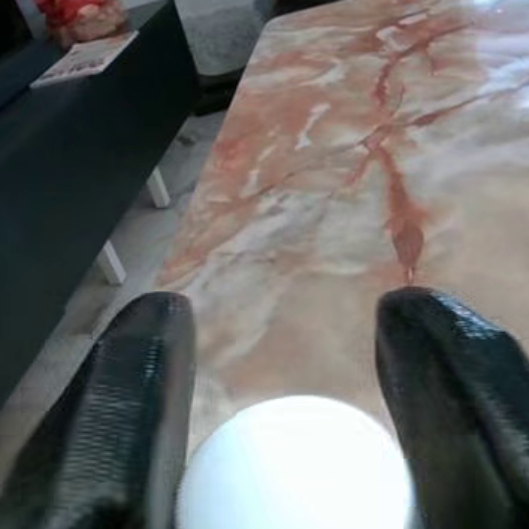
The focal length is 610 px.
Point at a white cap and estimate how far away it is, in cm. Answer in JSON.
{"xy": [299, 508], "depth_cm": 6.9}
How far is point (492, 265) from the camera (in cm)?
29.3
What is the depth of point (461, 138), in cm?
39.6
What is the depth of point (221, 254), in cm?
36.7
